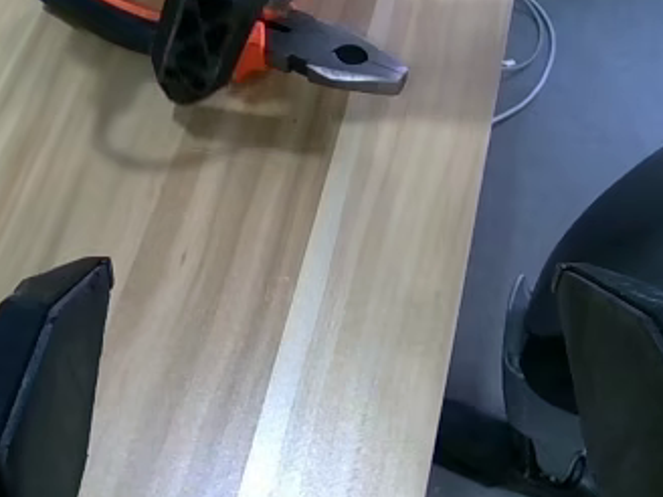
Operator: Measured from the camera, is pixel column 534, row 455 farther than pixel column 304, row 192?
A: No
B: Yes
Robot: B: Yes
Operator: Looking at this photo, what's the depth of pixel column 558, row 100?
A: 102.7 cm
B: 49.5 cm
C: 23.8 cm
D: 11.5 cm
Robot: A: 102.7 cm
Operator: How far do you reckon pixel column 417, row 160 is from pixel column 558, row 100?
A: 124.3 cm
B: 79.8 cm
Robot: B: 79.8 cm
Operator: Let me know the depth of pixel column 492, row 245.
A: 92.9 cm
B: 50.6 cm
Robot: A: 92.9 cm
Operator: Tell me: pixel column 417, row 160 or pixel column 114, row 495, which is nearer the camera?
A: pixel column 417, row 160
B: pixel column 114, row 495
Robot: B: pixel column 114, row 495
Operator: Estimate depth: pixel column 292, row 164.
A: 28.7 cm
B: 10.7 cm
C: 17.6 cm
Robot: A: 28.7 cm
